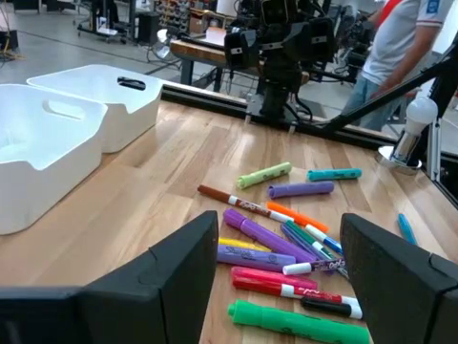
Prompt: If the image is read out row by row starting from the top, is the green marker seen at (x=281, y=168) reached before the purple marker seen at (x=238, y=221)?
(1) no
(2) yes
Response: 2

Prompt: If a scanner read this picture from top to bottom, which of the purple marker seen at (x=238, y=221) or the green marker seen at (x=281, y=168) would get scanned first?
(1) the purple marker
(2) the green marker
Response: 2

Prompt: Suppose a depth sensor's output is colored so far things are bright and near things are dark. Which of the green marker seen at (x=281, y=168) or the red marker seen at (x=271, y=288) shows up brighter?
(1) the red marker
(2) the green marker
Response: 2

